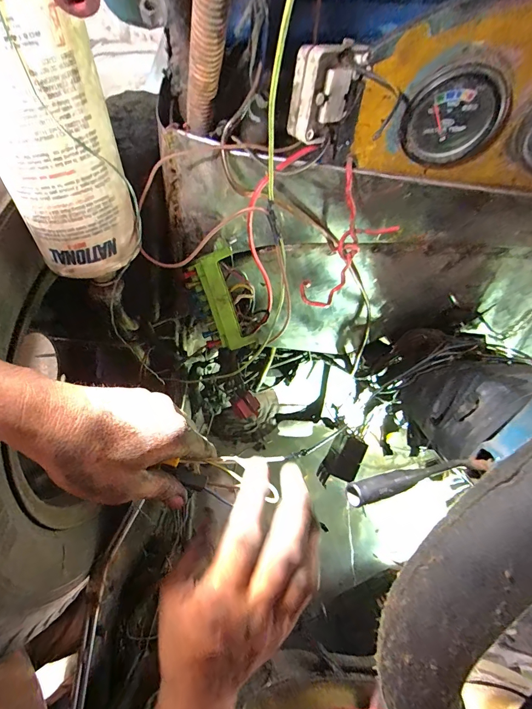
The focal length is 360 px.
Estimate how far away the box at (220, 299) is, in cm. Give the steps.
Opposite edges: (206, 254), (232, 351)
True size: about 9.4 cm
Size in pixels = sqrt((232 - 206)^2 + (351 - 254)^2) = 100 px
Depth = focal length * true size / size in pixels = 360 * 9.4 / 100 = 33.8 cm
